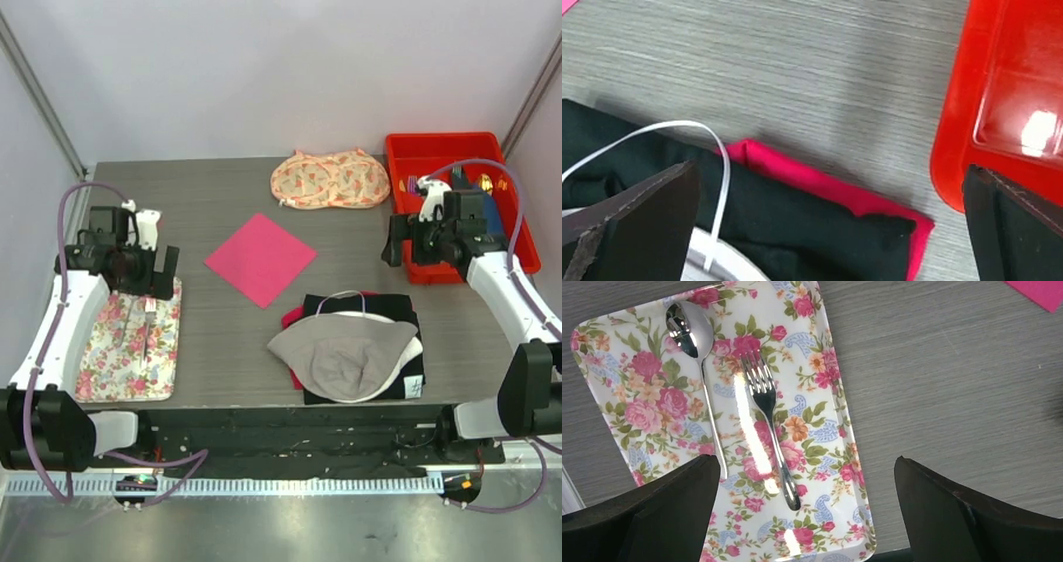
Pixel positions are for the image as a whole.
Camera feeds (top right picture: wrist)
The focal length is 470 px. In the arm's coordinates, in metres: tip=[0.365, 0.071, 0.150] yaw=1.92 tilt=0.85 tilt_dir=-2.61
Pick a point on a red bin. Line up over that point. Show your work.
Red bin: pixel (983, 75)
Going straight down, the gripper lands at: (881, 142)
Offset right in the image ~ 0.050 m
Offset up in the image ~ 0.035 m
Image right, in the arm's axes = (cos(yaw), sin(yaw)) = (cos(1.92), sin(1.92)) = (-0.342, 0.940)
Image up, in the arm's axes = (-sin(yaw), cos(yaw)) = (-0.940, -0.342)
Move = offset right * image right + offset up * image up = 0.050 * (-0.342, 0.940) + 0.035 * (-0.940, -0.342) = (-0.050, 0.035) m
New position = tip + move = (0.365, 0.071) + (-0.050, 0.035) = (0.315, 0.106) m
Distance to move = sqrt((-0.050)**2 + 0.035**2) = 0.061 m
Lined up before moving (within 0.02 m)? 0.061 >= 0.02, so no
